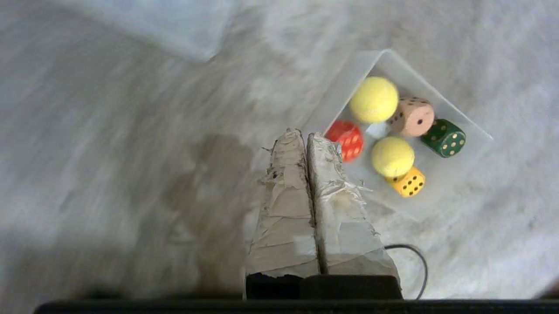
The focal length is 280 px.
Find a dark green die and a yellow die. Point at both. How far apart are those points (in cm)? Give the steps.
Dark green die: at (443, 138), depth ~ 43.5 cm
Yellow die: at (408, 183), depth ~ 45.9 cm
Difference across the image ~ 8.6 cm
Depth difference = 45.9 - 43.5 = 2.4 cm
Distance = sqrt(difference across the image**2 + depth difference**2) = sqrt(8.6**2 + 2.4**2) = 8.9 cm
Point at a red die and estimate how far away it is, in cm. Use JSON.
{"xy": [344, 133], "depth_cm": 39.1}
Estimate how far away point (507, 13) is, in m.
0.422
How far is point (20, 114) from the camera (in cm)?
33.6
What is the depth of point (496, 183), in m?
0.586
